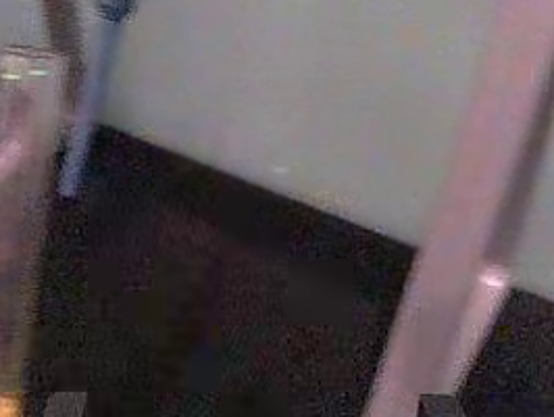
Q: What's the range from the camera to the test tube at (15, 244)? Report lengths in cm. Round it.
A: Around 20 centimeters
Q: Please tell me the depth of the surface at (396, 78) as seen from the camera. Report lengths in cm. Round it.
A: Around 45 centimeters
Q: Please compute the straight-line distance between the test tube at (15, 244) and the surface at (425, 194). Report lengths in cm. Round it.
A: Around 31 centimeters
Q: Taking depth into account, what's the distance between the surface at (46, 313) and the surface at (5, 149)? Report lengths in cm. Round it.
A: Around 21 centimeters
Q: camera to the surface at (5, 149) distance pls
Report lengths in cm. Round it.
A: Around 19 centimeters
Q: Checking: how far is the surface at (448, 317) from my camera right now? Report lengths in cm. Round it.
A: Around 31 centimeters
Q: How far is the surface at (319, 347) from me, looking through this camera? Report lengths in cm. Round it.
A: Around 40 centimeters
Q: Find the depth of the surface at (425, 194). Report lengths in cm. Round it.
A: Around 48 centimeters
